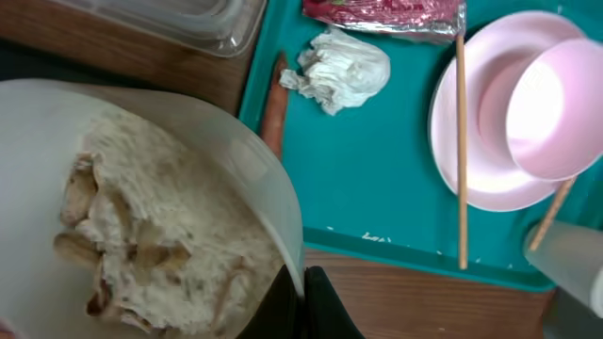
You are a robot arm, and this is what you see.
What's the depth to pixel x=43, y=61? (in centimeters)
~23.1 centimetres
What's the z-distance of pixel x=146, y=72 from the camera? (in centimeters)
~24.5 centimetres
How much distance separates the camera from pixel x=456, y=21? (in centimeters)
~24.0 centimetres
